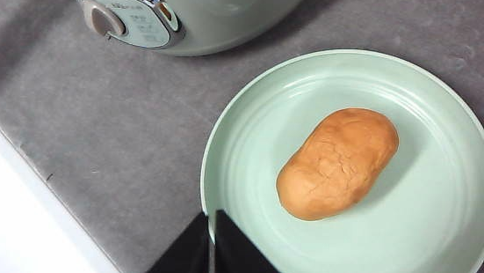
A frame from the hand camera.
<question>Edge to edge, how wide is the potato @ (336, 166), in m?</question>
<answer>0.051 metres</answer>
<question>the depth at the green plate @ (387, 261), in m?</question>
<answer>0.272 metres</answer>
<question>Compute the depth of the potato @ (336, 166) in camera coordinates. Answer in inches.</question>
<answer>10.0 inches</answer>
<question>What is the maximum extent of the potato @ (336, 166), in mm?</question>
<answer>88 millimetres</answer>
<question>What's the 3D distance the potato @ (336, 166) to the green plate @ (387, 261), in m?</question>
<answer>0.080 metres</answer>
